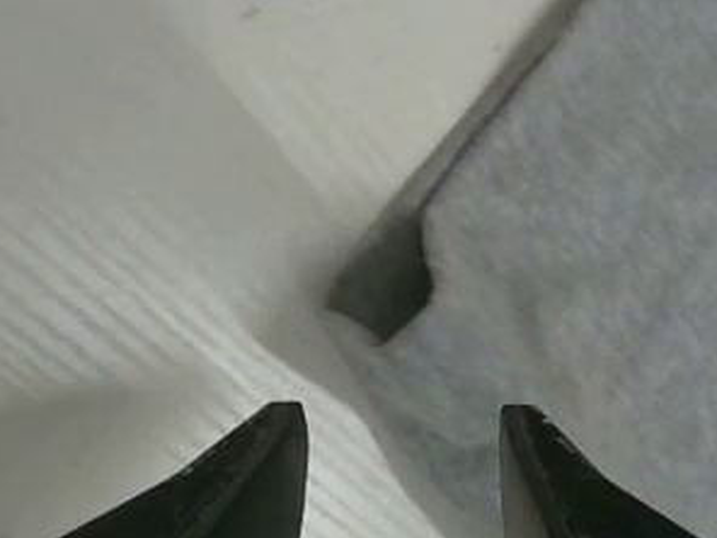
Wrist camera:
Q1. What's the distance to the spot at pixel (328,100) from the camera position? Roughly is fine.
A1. 20 centimeters

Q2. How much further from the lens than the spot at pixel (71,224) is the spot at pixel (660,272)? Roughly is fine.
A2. 9 centimeters

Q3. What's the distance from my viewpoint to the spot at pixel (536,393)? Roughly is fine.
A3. 23 centimeters

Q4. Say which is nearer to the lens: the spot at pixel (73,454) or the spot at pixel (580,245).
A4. the spot at pixel (73,454)

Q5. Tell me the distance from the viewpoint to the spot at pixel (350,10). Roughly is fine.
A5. 20 centimeters

